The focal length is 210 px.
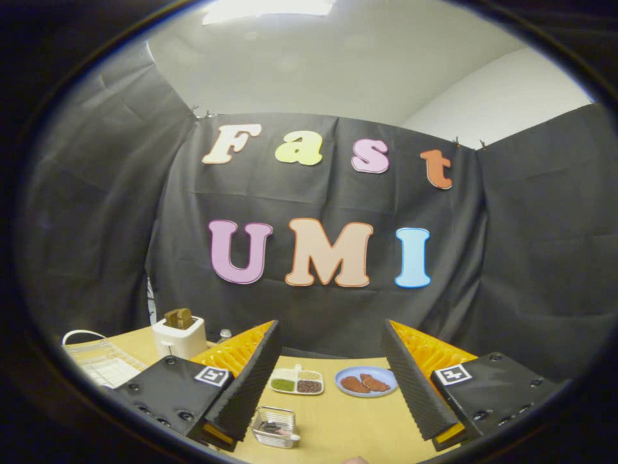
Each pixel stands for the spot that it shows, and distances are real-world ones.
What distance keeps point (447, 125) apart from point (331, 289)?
1.660 meters

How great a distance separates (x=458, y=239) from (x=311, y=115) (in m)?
1.099

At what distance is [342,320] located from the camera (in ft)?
2.493

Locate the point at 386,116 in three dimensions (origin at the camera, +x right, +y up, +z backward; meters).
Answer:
(0.808, 1.505, -1.914)

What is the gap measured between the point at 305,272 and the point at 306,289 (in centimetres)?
7.7

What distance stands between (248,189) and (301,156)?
31.5 cm

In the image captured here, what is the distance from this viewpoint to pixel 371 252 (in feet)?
2.712

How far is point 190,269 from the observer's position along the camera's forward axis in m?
0.858

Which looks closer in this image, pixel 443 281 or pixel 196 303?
pixel 443 281

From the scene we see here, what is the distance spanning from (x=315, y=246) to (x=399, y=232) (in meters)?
0.362

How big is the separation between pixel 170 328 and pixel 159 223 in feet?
2.309

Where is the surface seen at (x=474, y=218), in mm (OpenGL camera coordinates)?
(778, 87, -780)

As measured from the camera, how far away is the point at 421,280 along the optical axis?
76.8 cm

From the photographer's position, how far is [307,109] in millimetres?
1895

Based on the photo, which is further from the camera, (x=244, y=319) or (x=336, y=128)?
(x=336, y=128)

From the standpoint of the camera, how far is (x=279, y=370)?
516mm

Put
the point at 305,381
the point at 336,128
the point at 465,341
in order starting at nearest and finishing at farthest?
the point at 305,381
the point at 465,341
the point at 336,128

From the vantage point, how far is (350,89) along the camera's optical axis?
156.8 centimetres

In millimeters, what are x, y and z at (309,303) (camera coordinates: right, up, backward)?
(-5, -324, -791)

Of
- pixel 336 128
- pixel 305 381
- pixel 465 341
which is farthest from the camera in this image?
pixel 336 128

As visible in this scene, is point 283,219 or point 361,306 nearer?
point 361,306

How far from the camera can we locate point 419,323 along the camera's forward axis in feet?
2.290

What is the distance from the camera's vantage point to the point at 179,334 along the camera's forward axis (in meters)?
0.426
